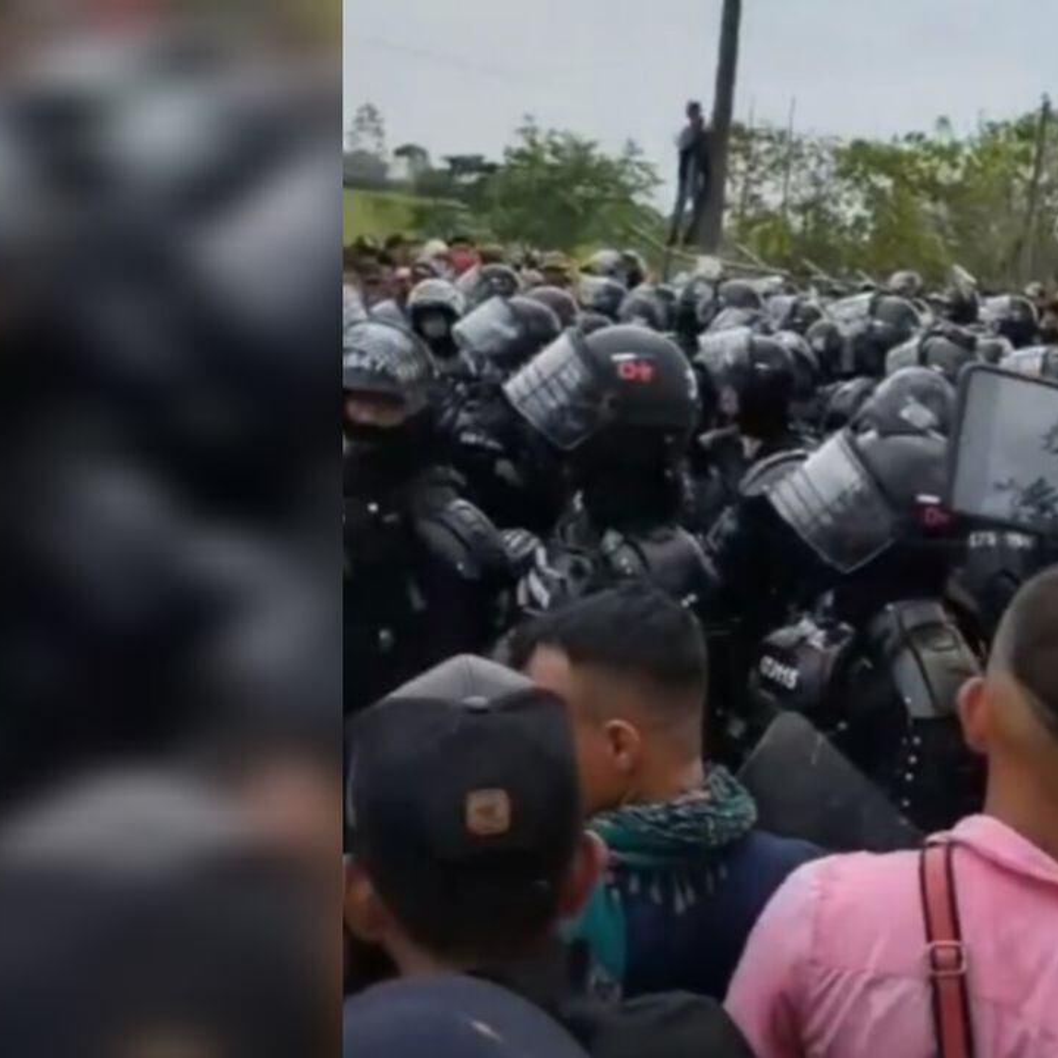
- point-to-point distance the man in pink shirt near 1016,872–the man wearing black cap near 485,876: 47 cm.
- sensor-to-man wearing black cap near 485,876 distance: 278 cm.
